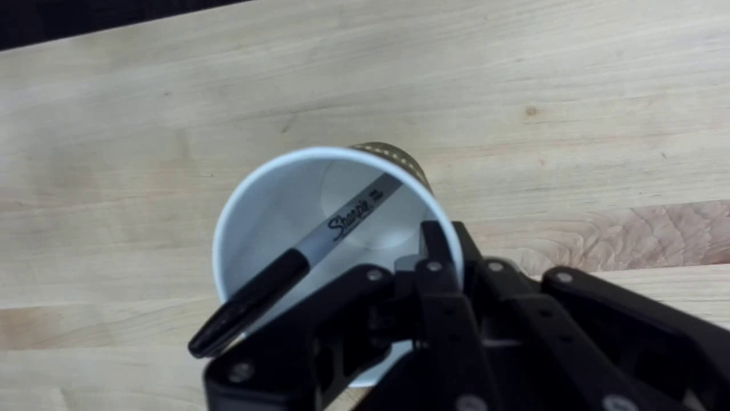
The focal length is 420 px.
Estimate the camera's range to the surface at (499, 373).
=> About 8.8 cm.
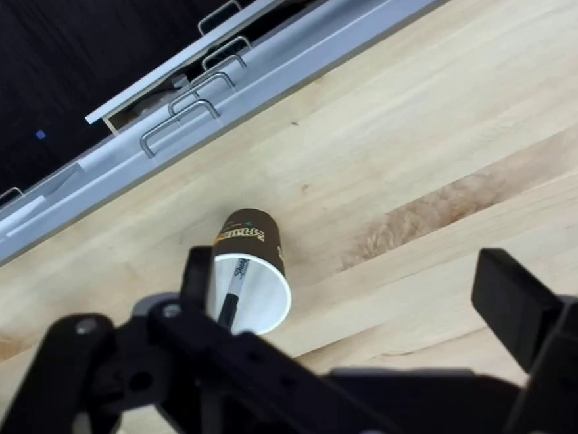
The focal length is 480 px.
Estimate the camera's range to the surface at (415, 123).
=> About 45.0 cm.
